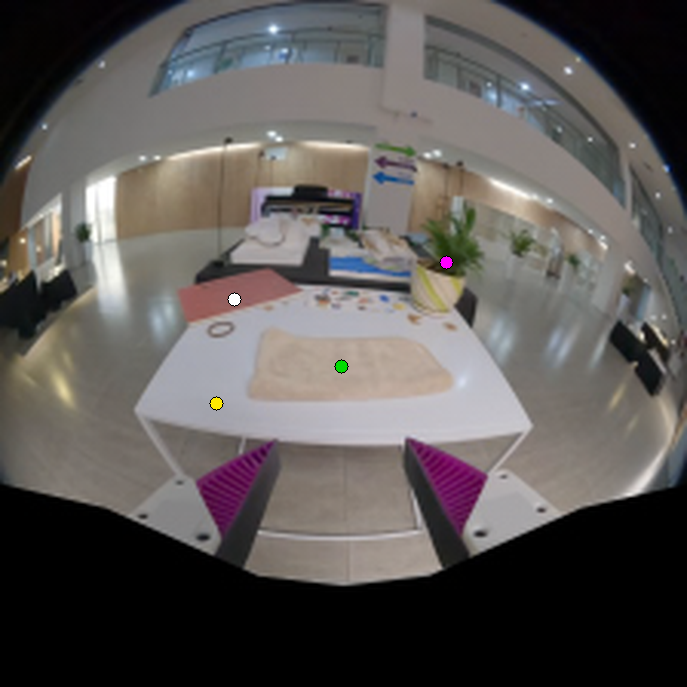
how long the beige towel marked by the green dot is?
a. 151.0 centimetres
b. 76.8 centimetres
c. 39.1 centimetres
c
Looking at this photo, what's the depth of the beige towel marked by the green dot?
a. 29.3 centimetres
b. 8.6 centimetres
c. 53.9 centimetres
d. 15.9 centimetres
c
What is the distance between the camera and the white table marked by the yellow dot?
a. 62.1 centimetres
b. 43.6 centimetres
b
